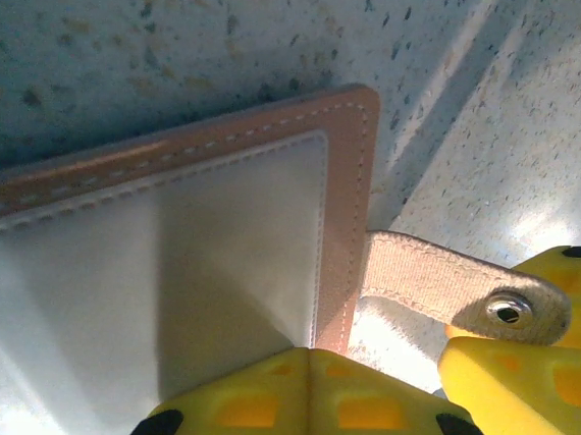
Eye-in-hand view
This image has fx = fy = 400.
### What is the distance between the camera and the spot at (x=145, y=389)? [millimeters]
about 64 mm

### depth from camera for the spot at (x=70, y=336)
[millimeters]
about 52 mm

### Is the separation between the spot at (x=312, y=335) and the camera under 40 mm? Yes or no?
no

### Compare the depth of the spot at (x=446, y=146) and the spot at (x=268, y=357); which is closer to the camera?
the spot at (x=268, y=357)

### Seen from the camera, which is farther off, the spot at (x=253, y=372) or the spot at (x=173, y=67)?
the spot at (x=253, y=372)

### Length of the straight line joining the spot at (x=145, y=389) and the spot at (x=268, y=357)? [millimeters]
about 27 mm

